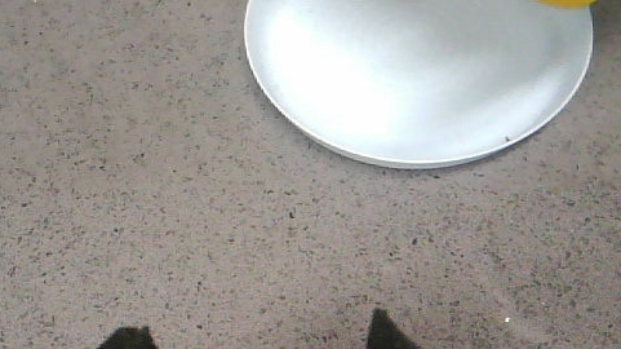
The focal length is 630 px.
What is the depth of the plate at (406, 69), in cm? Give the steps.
Real size ≈ 17.5 cm
Opposite edges: (248, 3), (556, 114)
Apparent size = √((556 - 248)² + (114 - 3)²) = 327 px
Depth = focal length · real size / apparent size = 630 · 17.5 / 327 = 33.7 cm
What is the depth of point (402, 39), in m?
0.361
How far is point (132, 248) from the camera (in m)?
0.320
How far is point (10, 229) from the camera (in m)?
0.331
